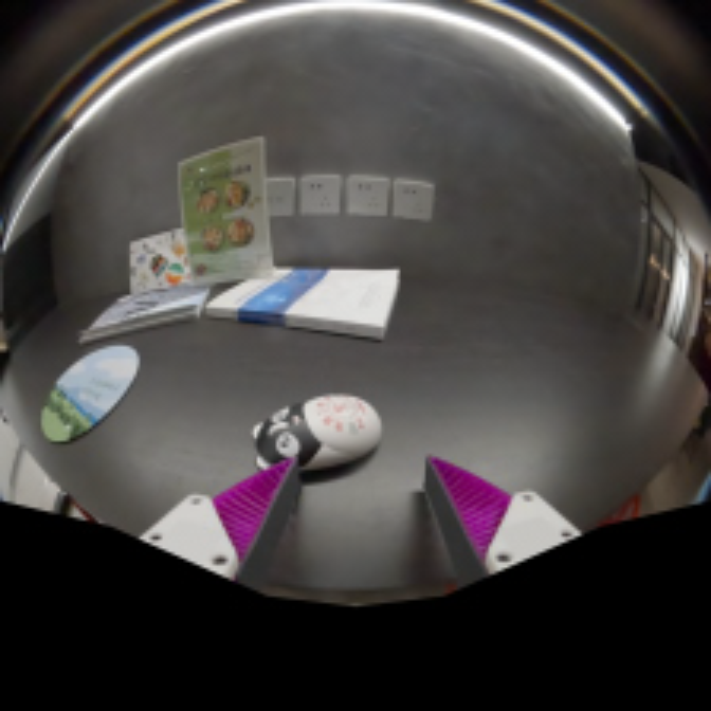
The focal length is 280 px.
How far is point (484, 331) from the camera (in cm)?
41.6
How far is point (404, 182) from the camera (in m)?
0.52
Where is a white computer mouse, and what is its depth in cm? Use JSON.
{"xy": [328, 430], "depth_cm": 18.5}
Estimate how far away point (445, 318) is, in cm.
44.8
